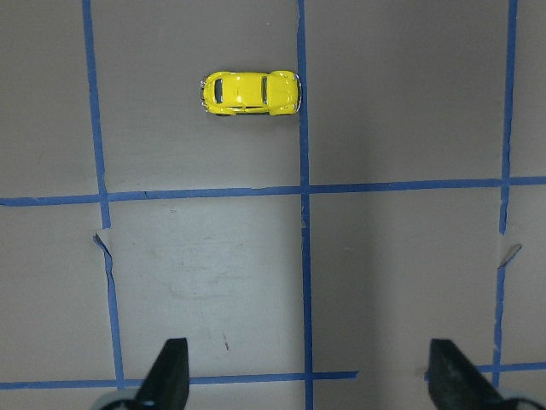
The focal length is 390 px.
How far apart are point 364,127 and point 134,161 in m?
0.272

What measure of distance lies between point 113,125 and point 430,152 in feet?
1.217

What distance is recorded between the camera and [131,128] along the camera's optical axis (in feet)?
1.501

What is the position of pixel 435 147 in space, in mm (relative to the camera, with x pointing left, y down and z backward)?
(-187, -67, -465)

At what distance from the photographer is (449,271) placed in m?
0.486

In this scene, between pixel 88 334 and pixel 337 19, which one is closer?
pixel 337 19

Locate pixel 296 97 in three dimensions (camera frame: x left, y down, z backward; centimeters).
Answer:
(-2.2, -11.8, -43.9)

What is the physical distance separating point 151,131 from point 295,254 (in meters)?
0.224

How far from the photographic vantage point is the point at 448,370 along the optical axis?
0.129 metres

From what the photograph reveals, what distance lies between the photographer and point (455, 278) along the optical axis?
48.7 centimetres

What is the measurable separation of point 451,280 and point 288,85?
0.307 m

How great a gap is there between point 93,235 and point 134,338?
13.9 centimetres

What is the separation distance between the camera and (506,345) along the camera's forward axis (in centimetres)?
50.0

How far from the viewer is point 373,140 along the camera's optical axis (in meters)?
0.463

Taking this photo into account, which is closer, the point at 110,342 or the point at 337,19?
the point at 337,19

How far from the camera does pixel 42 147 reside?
459mm

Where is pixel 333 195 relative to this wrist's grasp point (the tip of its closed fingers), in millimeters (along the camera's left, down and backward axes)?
(-56, -69, -310)

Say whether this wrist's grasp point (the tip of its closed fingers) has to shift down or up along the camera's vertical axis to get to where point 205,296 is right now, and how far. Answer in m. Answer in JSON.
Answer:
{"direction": "down", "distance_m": 0.055}

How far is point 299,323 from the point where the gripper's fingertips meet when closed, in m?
0.344

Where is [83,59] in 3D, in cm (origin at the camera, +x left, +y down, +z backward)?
(21.9, -16.4, -44.6)

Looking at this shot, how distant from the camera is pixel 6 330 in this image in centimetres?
48.9

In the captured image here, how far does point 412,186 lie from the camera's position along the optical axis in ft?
1.544

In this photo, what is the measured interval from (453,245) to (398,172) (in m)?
0.114

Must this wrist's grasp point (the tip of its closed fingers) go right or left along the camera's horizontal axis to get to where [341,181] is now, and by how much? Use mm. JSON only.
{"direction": "right", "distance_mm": 65}
